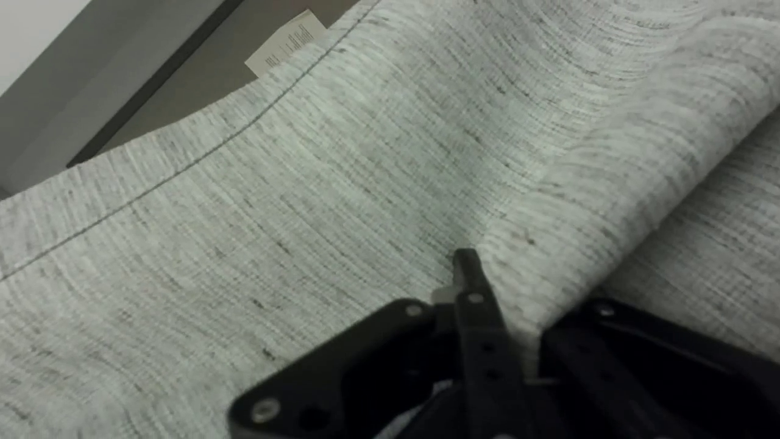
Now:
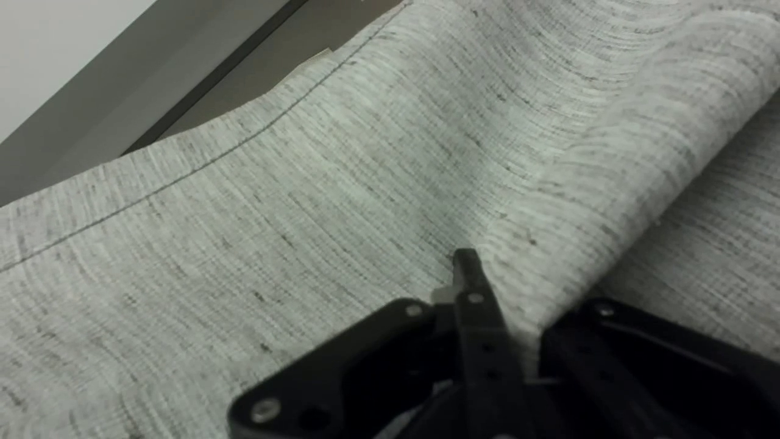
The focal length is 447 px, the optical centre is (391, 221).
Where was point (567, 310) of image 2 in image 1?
on the gripper
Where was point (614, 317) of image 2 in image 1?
on the gripper
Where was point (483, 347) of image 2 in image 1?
on the gripper
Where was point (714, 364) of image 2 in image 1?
on the gripper
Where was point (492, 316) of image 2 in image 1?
on the gripper
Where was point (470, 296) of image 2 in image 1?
on the gripper
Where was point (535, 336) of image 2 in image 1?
on the gripper
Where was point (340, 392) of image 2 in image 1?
on the gripper
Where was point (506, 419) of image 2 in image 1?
on the gripper
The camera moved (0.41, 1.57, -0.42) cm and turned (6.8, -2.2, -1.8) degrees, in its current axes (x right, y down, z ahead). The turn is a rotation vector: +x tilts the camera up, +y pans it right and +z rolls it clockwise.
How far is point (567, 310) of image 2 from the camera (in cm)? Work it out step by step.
In image 1: it moves with the camera, so can't triangulate
Depth by eye ≈ 10.9 cm
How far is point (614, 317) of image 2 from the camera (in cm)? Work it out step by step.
In image 1: it moves with the camera, so can't triangulate
Depth by eye ≈ 11.5 cm
